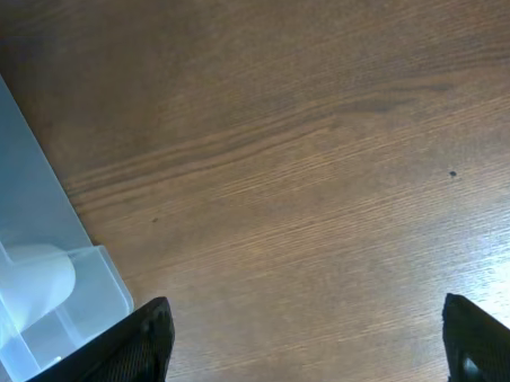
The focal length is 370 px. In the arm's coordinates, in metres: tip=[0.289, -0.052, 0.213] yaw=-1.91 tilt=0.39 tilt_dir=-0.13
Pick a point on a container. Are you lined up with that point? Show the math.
Container: at (7, 212)
Spot straight below the gripper: (321, 211)
Error right in the picture ~ -0.296 m
Error up in the picture ~ -0.006 m
Picture right, in the arm's axes = (cos(yaw), sin(yaw)) = (cos(-1.91), sin(-1.91)) = (-0.333, -0.943)
Picture up, in the arm's axes = (-sin(yaw), cos(yaw)) = (0.943, -0.333)
Move = error right * picture right + error up * picture up = -0.296 * (-0.333, -0.943) + (-0.006) * (0.943, -0.333) = (0.093, 0.281) m
New position = tip + move = (0.289, -0.052) + (0.093, 0.281) = (0.382, 0.229) m
Length of the move = sqrt(0.093**2 + 0.281**2) = 0.296 m
Lined up (within 0.02 m)? 0.296 >= 0.02, so no
